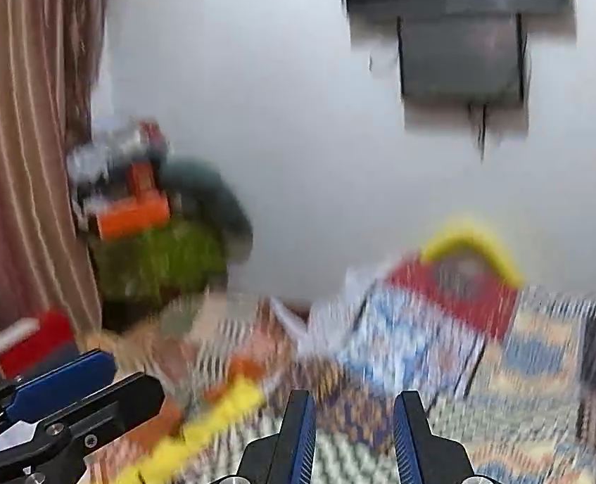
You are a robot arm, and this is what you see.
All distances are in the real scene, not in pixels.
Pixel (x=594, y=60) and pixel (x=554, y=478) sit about 1.26 metres from each other.
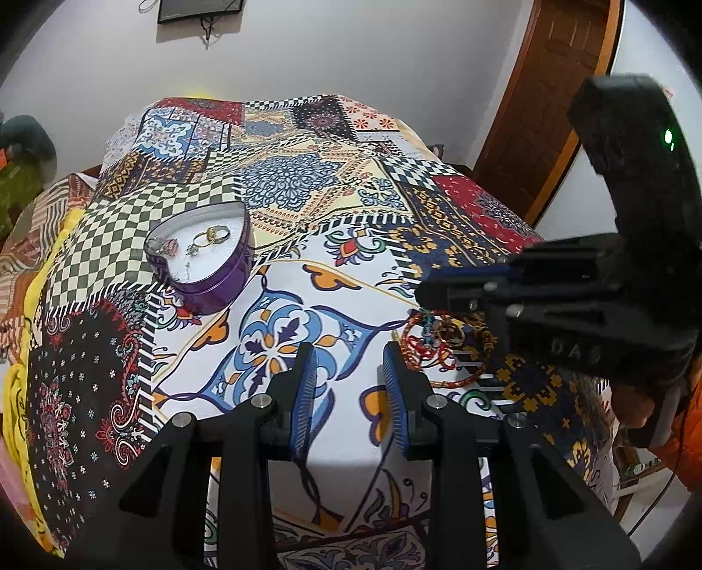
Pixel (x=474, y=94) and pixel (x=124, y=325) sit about 2.22 metres from each other.
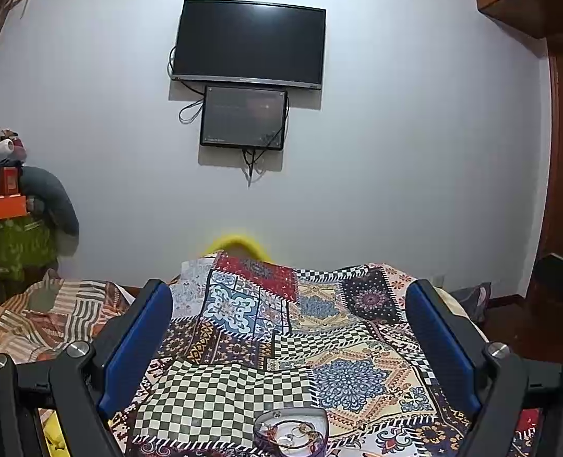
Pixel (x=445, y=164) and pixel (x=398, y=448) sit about 1.66 metres from each other.
